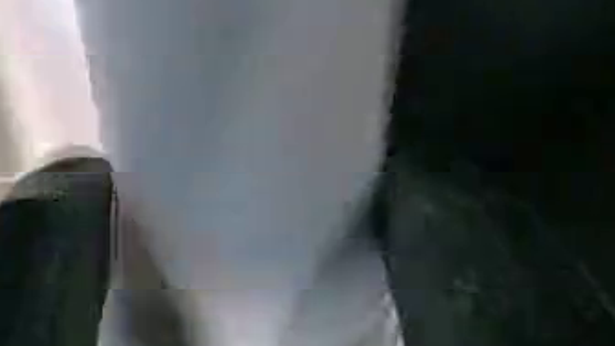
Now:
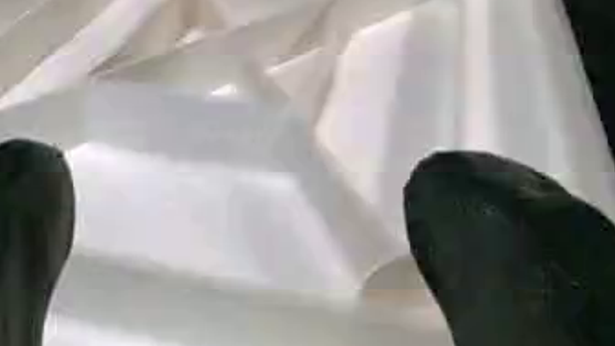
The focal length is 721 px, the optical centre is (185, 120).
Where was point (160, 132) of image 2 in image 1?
out of view
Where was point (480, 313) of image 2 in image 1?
on the gripper
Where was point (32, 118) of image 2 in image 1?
out of view
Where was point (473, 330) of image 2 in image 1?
on the gripper
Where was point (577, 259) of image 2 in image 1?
on the gripper
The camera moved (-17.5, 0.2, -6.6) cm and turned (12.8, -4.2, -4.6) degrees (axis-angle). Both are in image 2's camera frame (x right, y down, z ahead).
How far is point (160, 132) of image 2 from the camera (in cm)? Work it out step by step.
Match in image 1: out of view, so can't triangulate
Estimated depth ≈ 32.1 cm
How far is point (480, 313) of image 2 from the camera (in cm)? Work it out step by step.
Match in image 1: it moves with the camera, so can't triangulate
Estimated depth ≈ 8.6 cm
